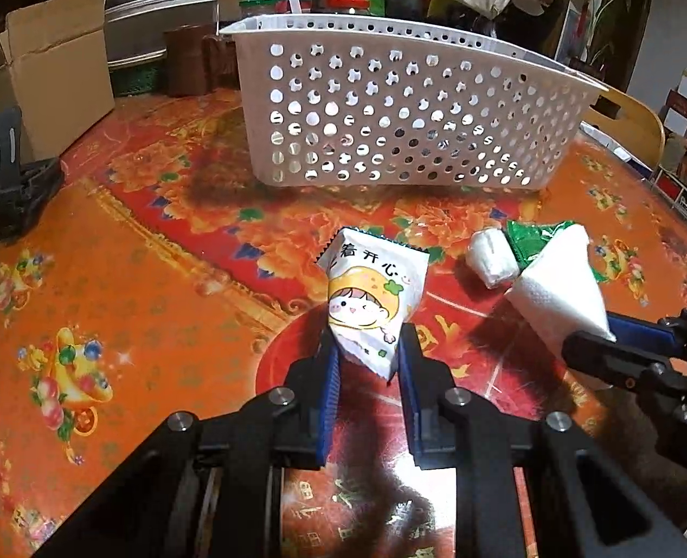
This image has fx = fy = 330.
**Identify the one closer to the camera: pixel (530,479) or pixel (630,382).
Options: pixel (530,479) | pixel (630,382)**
pixel (530,479)

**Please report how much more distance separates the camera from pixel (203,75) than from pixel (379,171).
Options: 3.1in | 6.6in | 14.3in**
6.6in

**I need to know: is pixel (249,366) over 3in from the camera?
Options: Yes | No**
Yes

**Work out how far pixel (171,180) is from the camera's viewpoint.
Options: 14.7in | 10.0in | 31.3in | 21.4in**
10.0in

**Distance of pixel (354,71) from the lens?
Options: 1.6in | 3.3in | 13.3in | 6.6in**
6.6in

